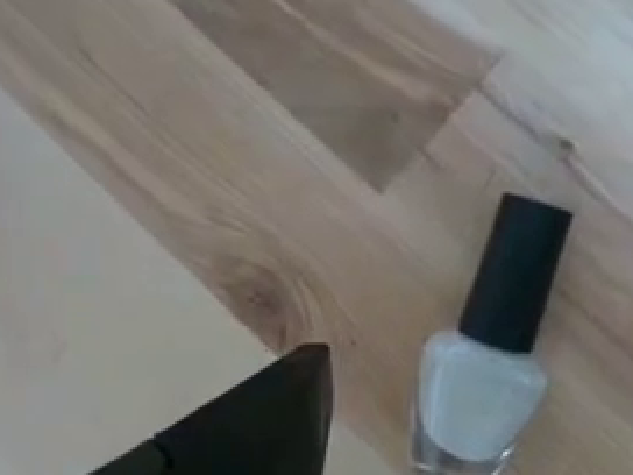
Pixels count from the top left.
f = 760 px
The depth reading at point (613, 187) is 15.5 cm.
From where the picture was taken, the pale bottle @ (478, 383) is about 15.0 cm away.
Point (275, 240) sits 17.8 cm from the camera.
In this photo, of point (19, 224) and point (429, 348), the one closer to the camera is point (429, 348).
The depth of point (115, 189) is 19.0 cm.
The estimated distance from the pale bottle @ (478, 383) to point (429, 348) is 1.2 cm.
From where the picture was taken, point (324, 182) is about 17.4 cm away.
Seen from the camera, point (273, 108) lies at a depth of 17.8 cm.
